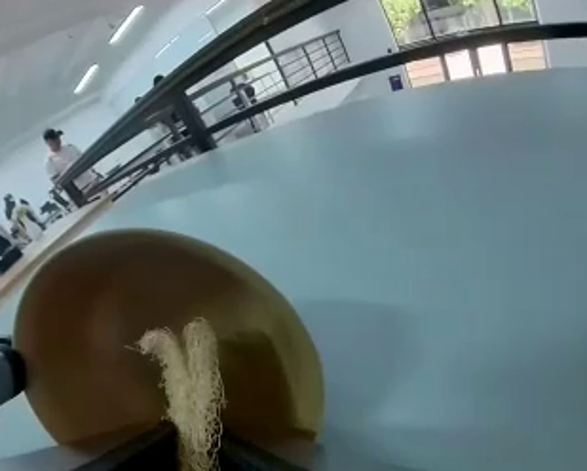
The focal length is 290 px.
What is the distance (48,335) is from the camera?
0.284 feet

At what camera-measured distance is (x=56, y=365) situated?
87 mm

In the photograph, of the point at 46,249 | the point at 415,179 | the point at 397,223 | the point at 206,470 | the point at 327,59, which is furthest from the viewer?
the point at 327,59

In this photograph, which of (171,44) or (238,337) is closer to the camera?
(238,337)

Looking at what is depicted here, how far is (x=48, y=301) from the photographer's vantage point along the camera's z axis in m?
0.09

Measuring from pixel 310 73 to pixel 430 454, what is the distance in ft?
20.25

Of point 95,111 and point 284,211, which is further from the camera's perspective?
point 95,111

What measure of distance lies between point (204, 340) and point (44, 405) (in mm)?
86

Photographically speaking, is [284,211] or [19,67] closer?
[284,211]

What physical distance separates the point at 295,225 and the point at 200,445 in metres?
0.21

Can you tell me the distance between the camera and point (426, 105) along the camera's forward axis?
0.41 metres

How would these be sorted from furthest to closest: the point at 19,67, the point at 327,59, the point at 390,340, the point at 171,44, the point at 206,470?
1. the point at 327,59
2. the point at 171,44
3. the point at 19,67
4. the point at 390,340
5. the point at 206,470

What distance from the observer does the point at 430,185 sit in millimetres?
246

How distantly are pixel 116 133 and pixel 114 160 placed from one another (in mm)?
3680

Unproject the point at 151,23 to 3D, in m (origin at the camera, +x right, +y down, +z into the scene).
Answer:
(-2.285, -4.125, 4.440)

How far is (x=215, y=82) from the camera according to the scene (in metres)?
3.99

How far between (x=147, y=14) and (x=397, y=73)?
195.76 inches

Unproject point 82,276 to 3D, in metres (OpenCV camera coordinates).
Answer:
(-0.081, 0.014, 0.091)

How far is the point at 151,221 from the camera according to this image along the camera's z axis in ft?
1.54

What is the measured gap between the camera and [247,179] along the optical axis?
16.89 inches

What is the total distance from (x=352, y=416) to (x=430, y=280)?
3.51 inches

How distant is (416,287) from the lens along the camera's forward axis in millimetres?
168

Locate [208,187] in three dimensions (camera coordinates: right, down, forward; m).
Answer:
(-0.145, -0.088, 0.491)
